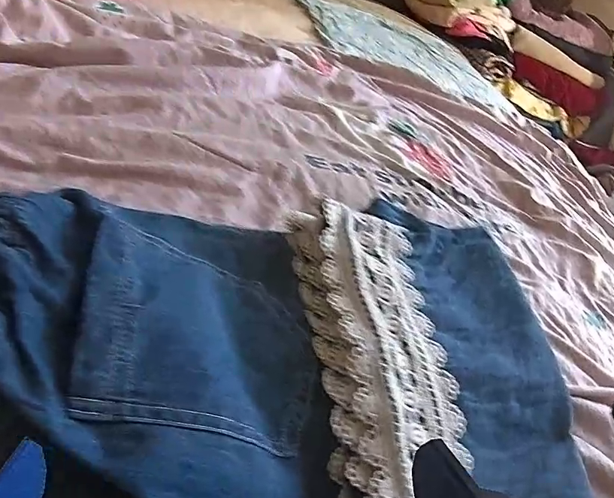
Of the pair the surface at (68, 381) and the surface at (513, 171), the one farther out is the surface at (513, 171).
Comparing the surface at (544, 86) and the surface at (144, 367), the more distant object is the surface at (544, 86).
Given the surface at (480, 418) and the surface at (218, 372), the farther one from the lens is the surface at (480, 418).
